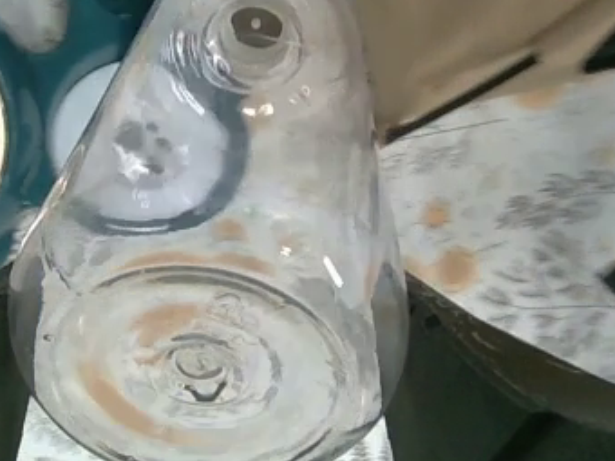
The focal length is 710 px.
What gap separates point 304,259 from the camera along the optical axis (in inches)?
4.55

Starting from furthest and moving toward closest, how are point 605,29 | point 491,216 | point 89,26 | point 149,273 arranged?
point 491,216
point 89,26
point 605,29
point 149,273

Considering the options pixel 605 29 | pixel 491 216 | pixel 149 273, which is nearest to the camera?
pixel 149 273

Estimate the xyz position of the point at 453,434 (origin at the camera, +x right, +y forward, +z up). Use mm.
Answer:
(20, 104, -28)

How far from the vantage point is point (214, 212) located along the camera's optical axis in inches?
4.59

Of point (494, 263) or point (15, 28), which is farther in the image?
point (494, 263)

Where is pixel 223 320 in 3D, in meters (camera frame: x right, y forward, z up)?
(-0.013, 0.111, -0.014)

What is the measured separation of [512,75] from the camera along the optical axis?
33.0 cm

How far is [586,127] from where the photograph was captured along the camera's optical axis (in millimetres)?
503

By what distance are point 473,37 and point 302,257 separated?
0.844 feet

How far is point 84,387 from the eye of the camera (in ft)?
0.380

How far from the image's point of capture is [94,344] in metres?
0.113

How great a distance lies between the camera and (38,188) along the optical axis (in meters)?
0.332

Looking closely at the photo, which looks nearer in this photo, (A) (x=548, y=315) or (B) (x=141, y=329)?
(B) (x=141, y=329)

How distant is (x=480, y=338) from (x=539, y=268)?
409mm

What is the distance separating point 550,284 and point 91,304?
435 millimetres

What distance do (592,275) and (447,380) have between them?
0.440 metres

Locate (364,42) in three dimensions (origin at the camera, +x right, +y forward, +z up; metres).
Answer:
(0.033, 0.419, 0.111)

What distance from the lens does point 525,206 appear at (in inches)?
19.15

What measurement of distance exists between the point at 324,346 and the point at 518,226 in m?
0.394

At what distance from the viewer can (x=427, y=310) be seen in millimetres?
118

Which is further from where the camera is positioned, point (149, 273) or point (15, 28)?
point (15, 28)

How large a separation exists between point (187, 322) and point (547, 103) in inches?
16.91
